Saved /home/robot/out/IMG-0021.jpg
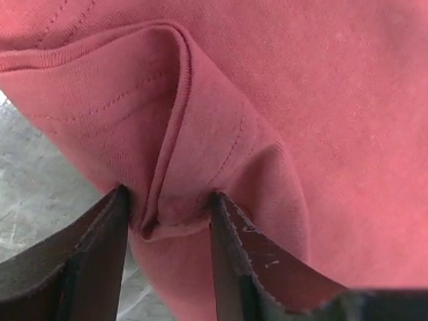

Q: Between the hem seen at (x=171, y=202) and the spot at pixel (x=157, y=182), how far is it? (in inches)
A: Roughly 0.4 inches in a straight line.
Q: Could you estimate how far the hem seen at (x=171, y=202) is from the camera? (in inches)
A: The camera is 6.1 inches from the hem seen at (x=171, y=202).
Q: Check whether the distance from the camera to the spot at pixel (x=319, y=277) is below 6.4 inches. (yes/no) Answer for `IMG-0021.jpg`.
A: Yes
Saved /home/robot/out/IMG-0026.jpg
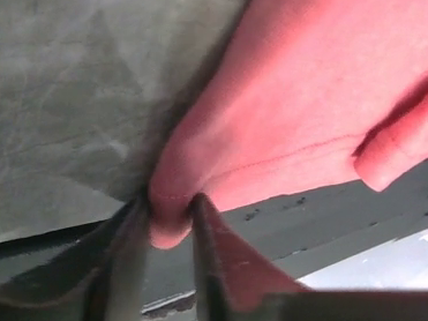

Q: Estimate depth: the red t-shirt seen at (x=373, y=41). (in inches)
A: 5.4 inches, roughly.
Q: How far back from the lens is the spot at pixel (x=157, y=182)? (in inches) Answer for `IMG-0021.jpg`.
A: Its depth is about 5.8 inches.
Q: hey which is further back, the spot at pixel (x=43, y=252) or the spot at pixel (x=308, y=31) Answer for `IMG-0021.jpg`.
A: the spot at pixel (x=308, y=31)
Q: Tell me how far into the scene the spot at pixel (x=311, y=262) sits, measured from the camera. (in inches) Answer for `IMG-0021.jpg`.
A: 7.5 inches, roughly.
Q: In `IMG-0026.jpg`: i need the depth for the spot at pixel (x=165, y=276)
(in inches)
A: Its depth is about 7.9 inches.
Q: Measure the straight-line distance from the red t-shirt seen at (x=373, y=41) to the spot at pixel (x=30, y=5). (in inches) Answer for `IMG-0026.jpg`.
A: The distance is about 3.9 inches.
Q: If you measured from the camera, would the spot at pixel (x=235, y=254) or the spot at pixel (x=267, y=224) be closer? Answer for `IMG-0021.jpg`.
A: The spot at pixel (x=235, y=254) sits closer.
